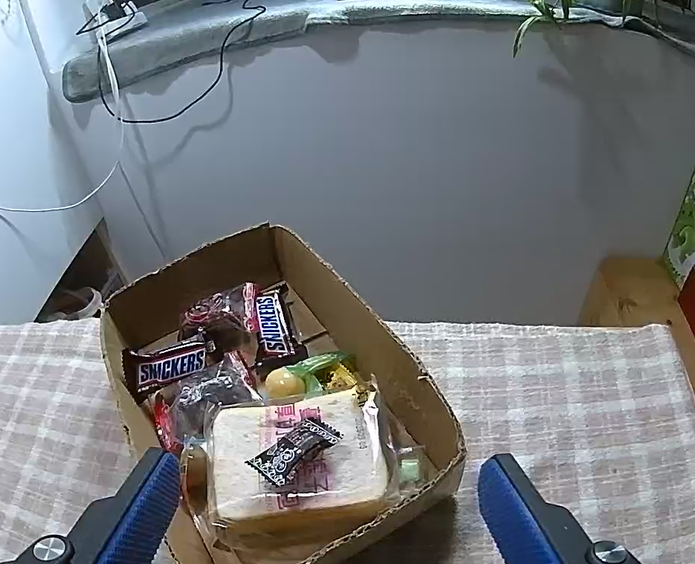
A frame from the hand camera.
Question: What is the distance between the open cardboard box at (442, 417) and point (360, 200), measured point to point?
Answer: about 55.5 centimetres

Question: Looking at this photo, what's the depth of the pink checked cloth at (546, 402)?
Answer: about 30.6 centimetres

